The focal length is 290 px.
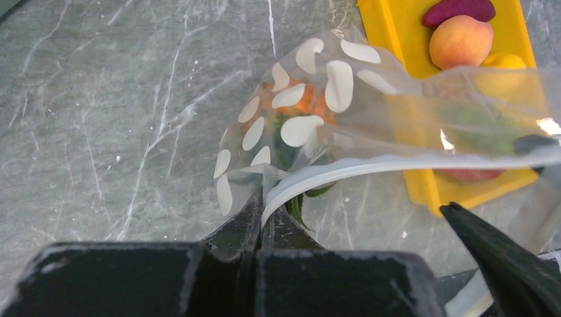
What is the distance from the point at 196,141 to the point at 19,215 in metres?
0.19

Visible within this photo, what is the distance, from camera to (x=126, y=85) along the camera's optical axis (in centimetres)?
32.3

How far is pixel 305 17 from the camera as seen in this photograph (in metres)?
0.39

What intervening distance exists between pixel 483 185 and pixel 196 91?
1.348 ft

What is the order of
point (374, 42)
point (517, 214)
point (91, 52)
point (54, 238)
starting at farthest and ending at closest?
point (517, 214)
point (374, 42)
point (91, 52)
point (54, 238)

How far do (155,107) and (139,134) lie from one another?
36 millimetres

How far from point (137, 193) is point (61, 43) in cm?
18.2

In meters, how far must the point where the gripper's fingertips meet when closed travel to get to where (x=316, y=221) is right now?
0.24

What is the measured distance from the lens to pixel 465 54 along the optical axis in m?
0.39

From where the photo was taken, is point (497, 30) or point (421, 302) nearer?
point (421, 302)

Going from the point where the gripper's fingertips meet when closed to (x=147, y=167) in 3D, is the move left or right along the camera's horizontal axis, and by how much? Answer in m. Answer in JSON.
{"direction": "left", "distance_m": 0.144}

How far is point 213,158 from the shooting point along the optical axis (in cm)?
34.4

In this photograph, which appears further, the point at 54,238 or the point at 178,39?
the point at 178,39

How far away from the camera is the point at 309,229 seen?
0.37m

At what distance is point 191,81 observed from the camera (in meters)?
0.34

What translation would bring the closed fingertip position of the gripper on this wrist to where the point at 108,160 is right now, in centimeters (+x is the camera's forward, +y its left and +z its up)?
(16.3, 18.3, 1.8)

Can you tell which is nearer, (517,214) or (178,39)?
(178,39)

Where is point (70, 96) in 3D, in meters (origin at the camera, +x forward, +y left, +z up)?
(0.306, 0.227, 0.069)

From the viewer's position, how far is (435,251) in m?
0.43

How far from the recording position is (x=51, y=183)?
296 millimetres

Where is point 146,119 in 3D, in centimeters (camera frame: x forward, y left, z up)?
(32.6, 15.3, 4.7)

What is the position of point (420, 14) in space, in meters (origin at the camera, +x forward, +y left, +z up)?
(0.445, -0.221, 0.230)

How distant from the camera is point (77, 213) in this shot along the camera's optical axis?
11.85 inches

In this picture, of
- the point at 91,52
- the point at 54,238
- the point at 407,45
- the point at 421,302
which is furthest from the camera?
the point at 407,45

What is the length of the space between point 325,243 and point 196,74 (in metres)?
0.27

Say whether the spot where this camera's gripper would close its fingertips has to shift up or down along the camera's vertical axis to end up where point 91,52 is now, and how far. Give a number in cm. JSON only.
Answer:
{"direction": "up", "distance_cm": 13.8}
